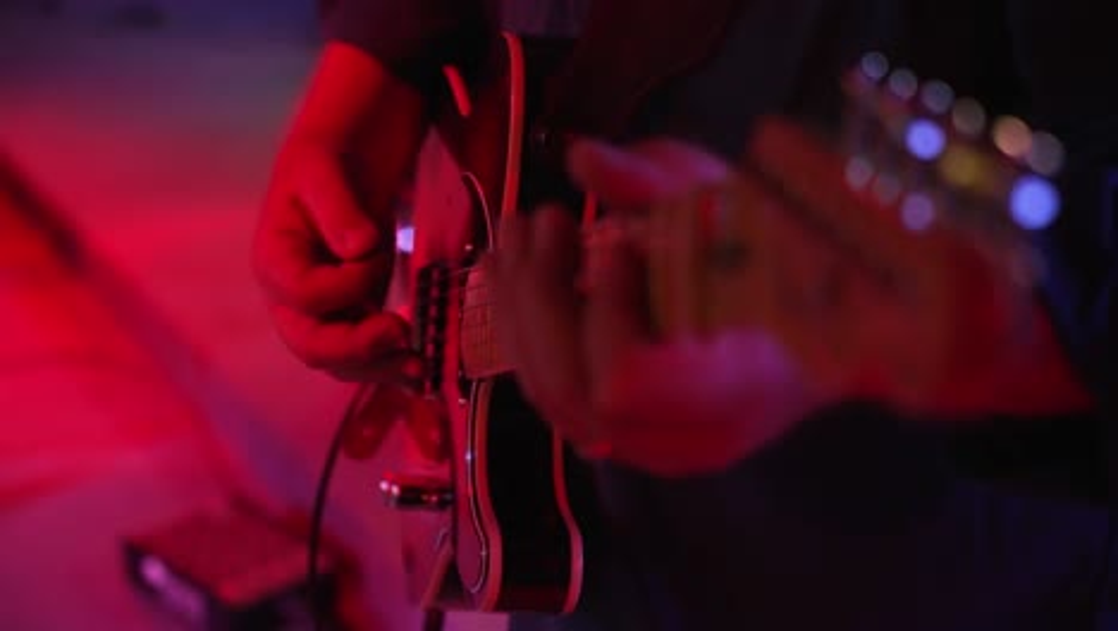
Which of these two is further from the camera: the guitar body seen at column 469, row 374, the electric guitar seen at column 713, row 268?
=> That would be the guitar body.
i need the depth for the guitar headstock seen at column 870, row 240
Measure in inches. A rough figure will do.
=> That's 26 inches.
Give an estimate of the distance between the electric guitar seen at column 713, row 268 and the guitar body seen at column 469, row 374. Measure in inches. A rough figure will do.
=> About 17 inches.
